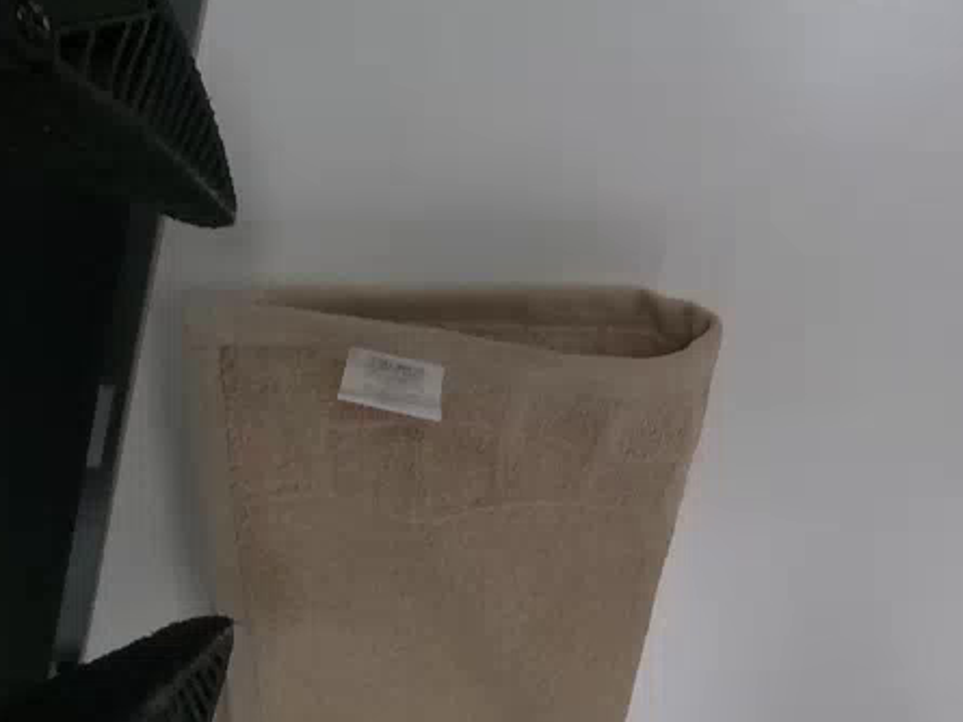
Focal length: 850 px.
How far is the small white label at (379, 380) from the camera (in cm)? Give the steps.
Physical span ≈ 2.9 cm
Opposite edges: (345, 374), (440, 393)
Span in the image = √((440 − 345)² + (393 − 374)²) = 97 px
Distance = focal length × physical span / span in the image = 850 × 2.9 / 97 = 25.4 cm
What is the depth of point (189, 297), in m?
0.237
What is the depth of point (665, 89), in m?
0.250
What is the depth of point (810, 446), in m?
0.350
